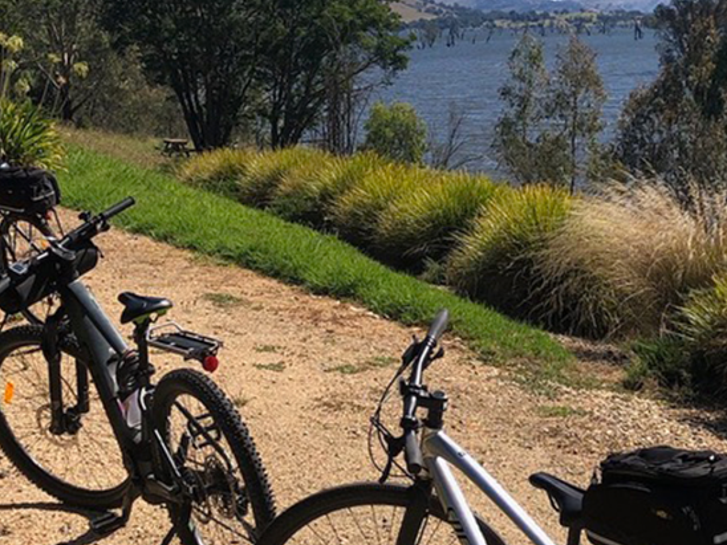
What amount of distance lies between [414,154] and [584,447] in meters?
46.3

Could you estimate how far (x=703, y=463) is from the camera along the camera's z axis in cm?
244

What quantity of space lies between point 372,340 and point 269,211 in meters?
8.78

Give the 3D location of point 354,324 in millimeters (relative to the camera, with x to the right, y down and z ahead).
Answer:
(-62, 417, 9429)

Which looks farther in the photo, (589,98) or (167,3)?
(589,98)

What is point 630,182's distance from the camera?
11.4 m

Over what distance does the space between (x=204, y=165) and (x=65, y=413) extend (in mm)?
17002

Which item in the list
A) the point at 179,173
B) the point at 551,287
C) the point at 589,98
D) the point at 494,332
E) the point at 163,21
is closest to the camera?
the point at 494,332

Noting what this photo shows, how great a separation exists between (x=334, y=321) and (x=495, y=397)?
213 cm

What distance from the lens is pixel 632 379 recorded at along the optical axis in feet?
27.6

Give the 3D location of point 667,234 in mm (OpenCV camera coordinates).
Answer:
(2721, -338, 10069)

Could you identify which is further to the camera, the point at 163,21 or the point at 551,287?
the point at 163,21

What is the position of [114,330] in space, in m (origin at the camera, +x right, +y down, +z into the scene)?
(-0.92, 0.21, 4.46)

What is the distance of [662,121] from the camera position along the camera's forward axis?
5327 cm

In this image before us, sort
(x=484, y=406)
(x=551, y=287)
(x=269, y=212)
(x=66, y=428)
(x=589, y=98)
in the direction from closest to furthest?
(x=66, y=428)
(x=484, y=406)
(x=551, y=287)
(x=269, y=212)
(x=589, y=98)

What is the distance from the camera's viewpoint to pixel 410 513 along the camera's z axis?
10.6 ft

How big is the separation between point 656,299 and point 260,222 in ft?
18.6

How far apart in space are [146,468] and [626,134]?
52863 millimetres

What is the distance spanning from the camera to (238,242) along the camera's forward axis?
12.0 m

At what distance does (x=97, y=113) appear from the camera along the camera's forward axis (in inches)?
2093

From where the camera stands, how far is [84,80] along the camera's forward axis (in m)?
52.2

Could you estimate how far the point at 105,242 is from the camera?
11.9m

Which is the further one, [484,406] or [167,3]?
[167,3]
